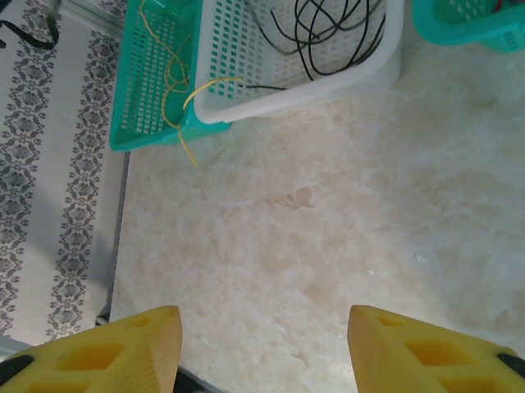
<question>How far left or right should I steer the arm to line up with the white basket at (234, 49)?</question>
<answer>3.8 cm to the left</answer>
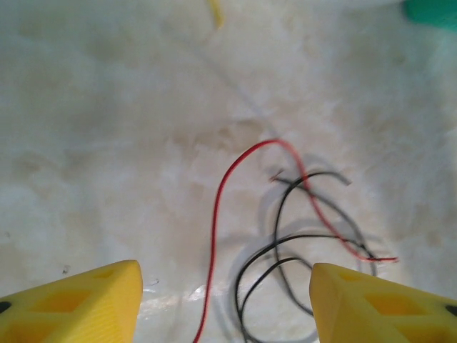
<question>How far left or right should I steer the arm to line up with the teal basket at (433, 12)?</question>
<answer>21.0 cm to the right</answer>
